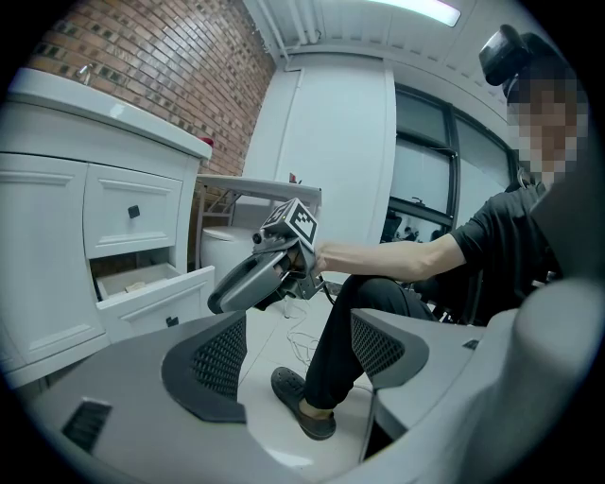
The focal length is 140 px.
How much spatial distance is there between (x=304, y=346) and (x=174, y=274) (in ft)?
2.109

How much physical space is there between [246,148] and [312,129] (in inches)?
25.43

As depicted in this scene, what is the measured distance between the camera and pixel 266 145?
1170 millimetres

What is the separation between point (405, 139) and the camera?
48.64 inches

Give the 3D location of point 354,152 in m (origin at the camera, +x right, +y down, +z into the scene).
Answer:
(0.433, -0.736, 1.027)

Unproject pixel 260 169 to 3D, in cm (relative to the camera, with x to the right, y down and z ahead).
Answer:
(-38.8, -66.8, 121.1)

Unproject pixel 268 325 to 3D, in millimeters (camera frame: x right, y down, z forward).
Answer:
(-181, 456, 699)

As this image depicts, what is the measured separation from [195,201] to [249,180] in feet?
1.826

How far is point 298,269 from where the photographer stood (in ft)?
0.659

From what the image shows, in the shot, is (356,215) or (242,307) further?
(356,215)

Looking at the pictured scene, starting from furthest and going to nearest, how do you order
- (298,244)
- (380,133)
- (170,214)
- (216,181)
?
(380,133) > (216,181) > (170,214) > (298,244)

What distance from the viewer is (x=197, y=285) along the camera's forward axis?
0.308 metres

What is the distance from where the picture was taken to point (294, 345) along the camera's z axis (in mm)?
600

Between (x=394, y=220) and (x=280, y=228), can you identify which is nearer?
(x=280, y=228)

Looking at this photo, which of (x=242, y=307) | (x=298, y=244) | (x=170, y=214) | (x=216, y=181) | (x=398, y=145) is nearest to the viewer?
(x=242, y=307)

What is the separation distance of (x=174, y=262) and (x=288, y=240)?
46.7 cm

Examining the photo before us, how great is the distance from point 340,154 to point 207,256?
1218mm

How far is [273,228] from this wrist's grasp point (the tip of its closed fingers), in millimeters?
132

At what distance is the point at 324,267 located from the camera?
270 mm

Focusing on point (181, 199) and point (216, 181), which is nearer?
point (181, 199)

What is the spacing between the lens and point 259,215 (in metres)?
1.237

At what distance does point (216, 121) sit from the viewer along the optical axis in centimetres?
74.8

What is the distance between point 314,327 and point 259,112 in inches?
76.48

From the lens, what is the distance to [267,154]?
1.180m

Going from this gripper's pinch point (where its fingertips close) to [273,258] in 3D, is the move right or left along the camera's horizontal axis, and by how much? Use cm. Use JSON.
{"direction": "left", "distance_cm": 4.2}

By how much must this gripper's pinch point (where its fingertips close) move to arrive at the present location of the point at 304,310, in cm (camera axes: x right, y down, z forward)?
(0.9, 41.6, 80.5)

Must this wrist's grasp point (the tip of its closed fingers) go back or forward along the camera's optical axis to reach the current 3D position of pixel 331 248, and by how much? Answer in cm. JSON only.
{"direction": "forward", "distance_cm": 16.7}
